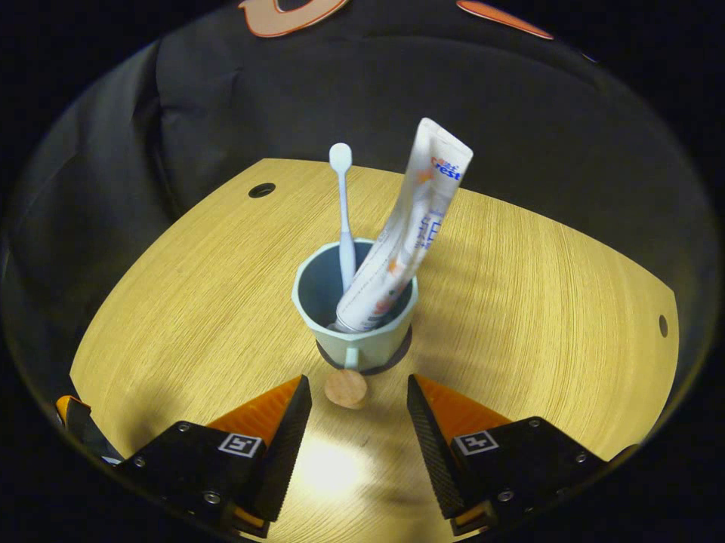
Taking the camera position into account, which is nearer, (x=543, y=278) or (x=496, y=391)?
(x=496, y=391)

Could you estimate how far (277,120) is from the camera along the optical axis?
37.7 centimetres

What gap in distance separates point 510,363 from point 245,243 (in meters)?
0.362

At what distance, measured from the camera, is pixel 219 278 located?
0.270 metres

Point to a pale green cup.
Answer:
(356, 332)

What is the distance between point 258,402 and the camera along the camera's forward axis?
0.310 ft

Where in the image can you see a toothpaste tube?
(408, 226)

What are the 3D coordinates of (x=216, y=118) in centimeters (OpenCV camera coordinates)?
(-31.6, -38.8, 35.0)

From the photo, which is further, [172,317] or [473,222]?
[473,222]

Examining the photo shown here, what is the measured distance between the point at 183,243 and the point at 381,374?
0.378 metres

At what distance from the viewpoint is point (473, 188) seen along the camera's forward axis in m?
0.357

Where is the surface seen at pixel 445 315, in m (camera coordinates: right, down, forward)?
(0.082, 0.049, 0.226)

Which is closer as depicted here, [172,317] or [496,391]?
[496,391]

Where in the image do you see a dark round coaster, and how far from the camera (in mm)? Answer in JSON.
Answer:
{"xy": [401, 354], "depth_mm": 203}

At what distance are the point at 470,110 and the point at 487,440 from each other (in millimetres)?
369

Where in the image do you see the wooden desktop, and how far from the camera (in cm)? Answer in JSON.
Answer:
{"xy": [171, 317], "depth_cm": 23.1}

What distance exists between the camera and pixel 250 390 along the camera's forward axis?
181mm

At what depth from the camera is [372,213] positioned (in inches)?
13.24

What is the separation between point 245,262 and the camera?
285 mm

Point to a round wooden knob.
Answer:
[346,387]

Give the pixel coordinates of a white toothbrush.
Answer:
[344,219]

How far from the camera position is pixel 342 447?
14.8 cm

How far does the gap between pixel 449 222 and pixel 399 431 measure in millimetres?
295
